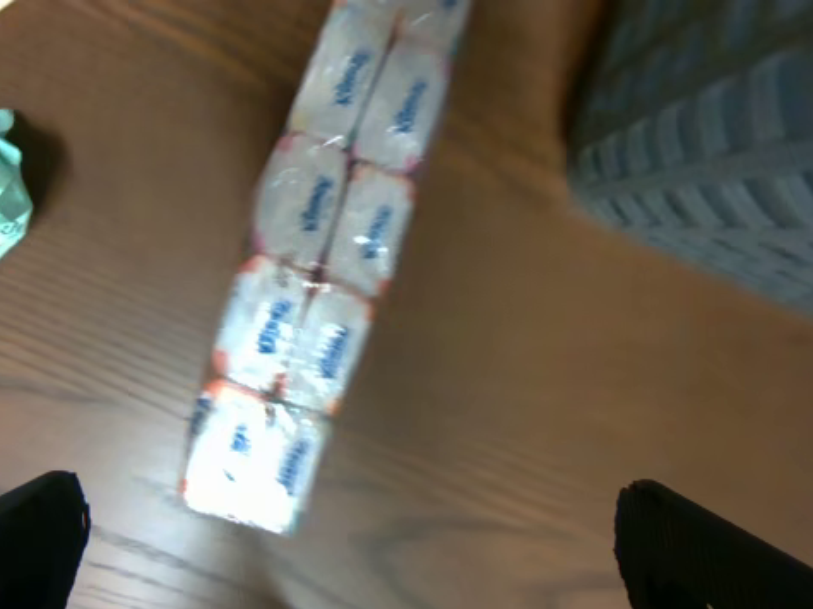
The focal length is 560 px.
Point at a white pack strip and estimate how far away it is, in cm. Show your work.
Location: (300, 190)
Edge pixels: (280, 257), (315, 141)
Span in the image = √((315 − 280)² + (257 − 141)²) = 121 px
True span ≈ 5.0 cm
Depth = focal length × true span / span in the image = 560 × 5.0 / 121 = 23.1 cm
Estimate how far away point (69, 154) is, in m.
0.278
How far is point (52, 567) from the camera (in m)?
0.086
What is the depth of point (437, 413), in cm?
31.6
